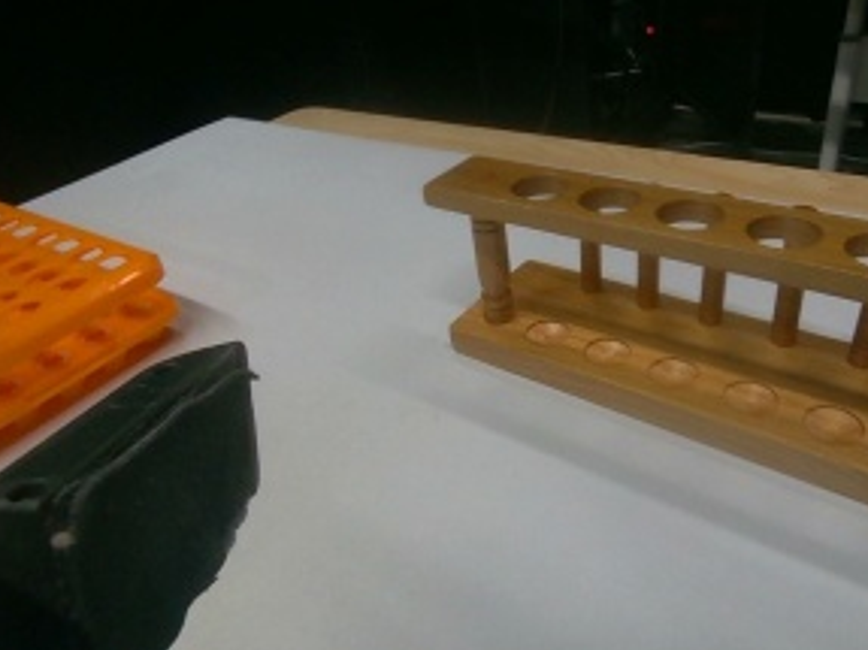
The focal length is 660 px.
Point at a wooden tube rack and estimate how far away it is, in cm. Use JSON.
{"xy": [781, 394], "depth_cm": 24.6}
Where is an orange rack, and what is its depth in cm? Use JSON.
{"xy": [19, 306], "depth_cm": 29.9}
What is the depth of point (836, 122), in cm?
155.0
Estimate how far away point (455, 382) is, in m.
0.296
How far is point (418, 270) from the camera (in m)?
0.380
